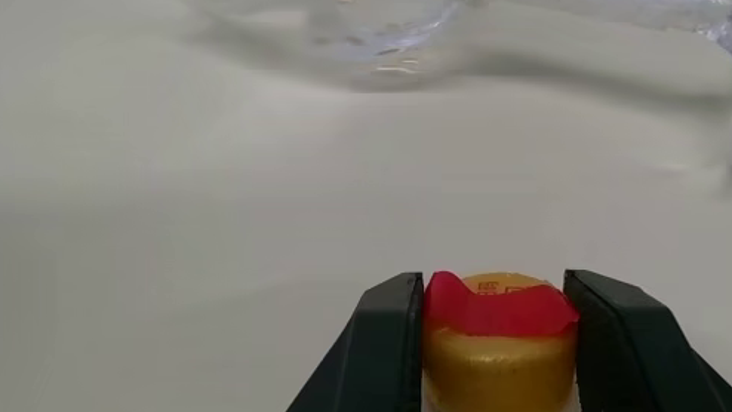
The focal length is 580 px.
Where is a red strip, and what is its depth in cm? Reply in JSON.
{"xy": [538, 310], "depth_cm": 8.9}
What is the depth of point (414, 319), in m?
0.082
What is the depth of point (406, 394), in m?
0.067
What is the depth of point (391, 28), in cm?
17.0
